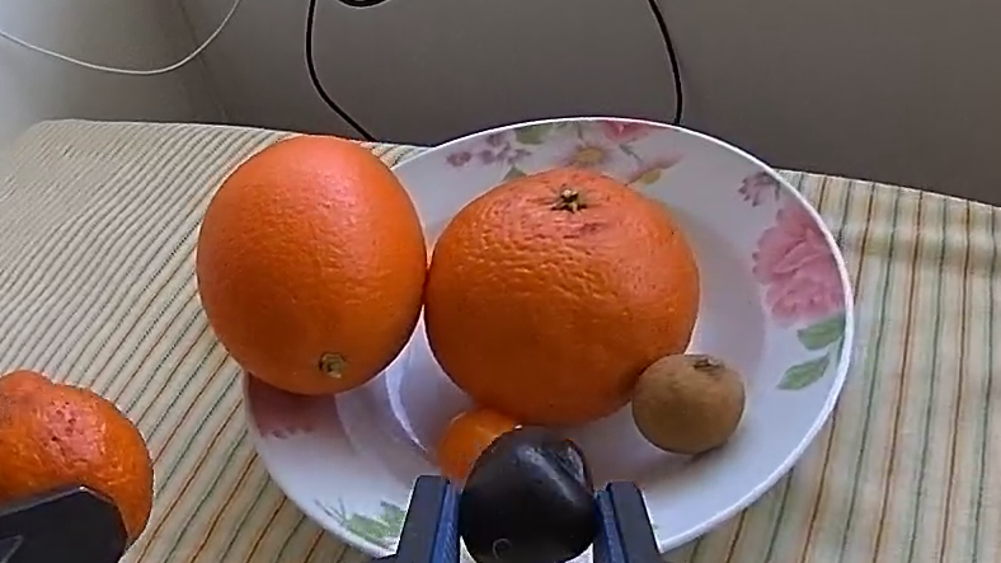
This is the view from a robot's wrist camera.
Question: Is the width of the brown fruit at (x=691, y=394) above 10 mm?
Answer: Yes.

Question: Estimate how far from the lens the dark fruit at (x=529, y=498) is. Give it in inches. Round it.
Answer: I'd estimate 4 in.

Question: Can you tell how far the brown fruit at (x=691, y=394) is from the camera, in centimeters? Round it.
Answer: 18 cm.

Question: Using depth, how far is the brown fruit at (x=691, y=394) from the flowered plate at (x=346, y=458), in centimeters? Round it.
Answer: Somewhere around 9 cm.

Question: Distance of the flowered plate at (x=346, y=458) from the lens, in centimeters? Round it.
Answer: It's roughly 21 cm from the lens.

